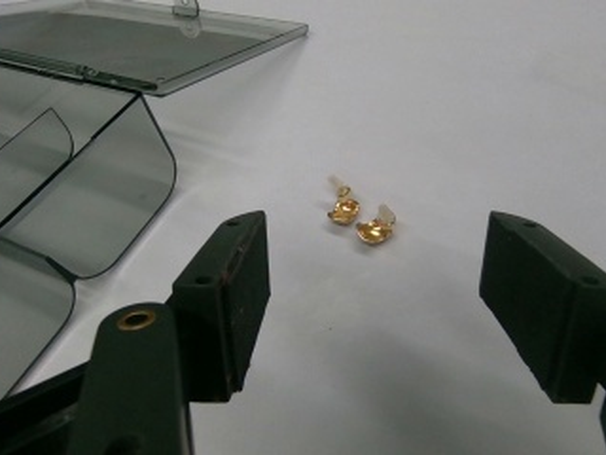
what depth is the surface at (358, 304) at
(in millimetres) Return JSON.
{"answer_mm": 138}

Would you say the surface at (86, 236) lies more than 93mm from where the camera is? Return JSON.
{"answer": true}

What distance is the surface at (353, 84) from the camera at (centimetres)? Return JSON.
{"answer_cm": 20.8}

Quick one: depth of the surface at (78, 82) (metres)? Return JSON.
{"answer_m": 0.164}

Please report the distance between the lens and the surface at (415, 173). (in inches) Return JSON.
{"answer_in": 6.6}

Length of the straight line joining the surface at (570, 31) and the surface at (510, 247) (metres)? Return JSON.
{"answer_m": 0.198}

